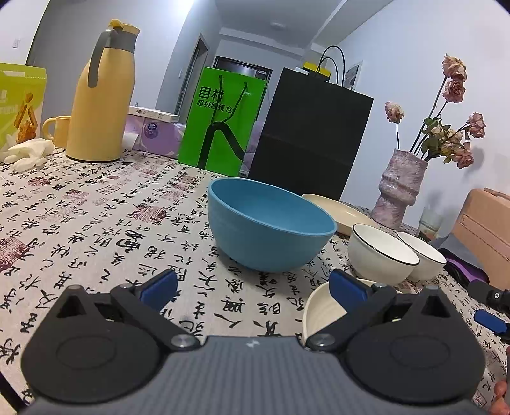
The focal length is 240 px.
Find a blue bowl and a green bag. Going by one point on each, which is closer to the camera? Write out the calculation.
Blue bowl: at (270, 229), depth ≈ 20.7 cm
Green bag: at (225, 105), depth ≈ 59.3 cm
Compare the depths: 20.7 < 59.3
Closer to the camera: blue bowl
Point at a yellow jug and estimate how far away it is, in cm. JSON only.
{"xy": [105, 87], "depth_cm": 37.6}
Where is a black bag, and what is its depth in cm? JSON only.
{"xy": [316, 121], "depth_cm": 59.2}
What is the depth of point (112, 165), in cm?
45.0
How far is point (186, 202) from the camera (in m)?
0.40
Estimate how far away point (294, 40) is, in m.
3.69
